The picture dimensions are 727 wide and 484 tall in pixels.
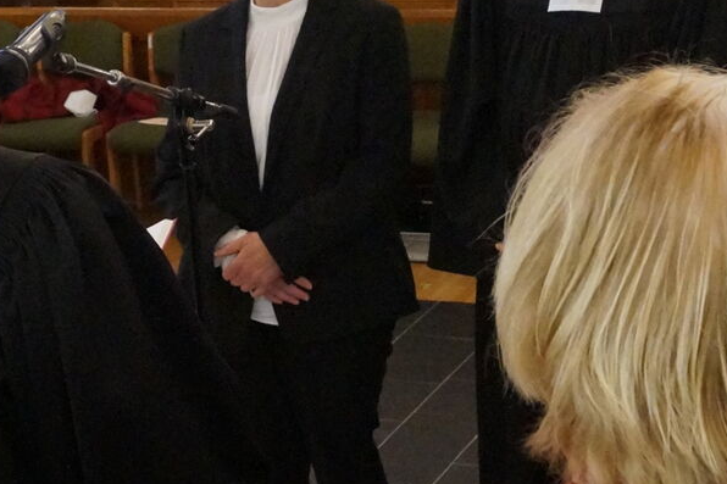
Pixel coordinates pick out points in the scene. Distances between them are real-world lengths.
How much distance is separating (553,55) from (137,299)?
3.79 feet

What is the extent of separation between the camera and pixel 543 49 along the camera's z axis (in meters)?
3.10

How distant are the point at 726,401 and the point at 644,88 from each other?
0.75 feet

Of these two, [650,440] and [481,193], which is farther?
[481,193]

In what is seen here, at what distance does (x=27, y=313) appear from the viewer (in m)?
2.04

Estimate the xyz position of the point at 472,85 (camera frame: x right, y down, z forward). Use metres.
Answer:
(0.19, -0.27, 3.20)

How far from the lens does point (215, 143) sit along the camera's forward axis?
10.9 ft

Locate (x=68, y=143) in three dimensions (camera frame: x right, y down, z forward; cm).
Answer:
(-112, -38, 714)

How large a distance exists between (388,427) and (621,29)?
2.09m

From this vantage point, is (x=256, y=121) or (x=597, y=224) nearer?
(x=597, y=224)

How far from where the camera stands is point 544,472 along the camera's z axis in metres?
3.19

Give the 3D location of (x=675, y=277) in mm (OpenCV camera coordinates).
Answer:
(198, 23, 1168)

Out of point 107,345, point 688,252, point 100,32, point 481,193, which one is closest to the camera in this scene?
point 688,252

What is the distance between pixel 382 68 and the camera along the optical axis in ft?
10.6

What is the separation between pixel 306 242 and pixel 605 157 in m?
2.01

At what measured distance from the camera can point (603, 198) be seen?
1190 millimetres

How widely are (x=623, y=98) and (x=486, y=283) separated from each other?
1.91 m

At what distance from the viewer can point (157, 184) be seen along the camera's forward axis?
11.4ft

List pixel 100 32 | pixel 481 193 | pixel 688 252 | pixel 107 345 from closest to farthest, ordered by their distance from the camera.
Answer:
1. pixel 688 252
2. pixel 107 345
3. pixel 481 193
4. pixel 100 32

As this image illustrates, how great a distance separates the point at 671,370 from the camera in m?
1.18

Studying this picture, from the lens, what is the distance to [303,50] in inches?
126

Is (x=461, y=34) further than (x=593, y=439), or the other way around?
(x=461, y=34)

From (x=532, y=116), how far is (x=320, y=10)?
16.9 inches
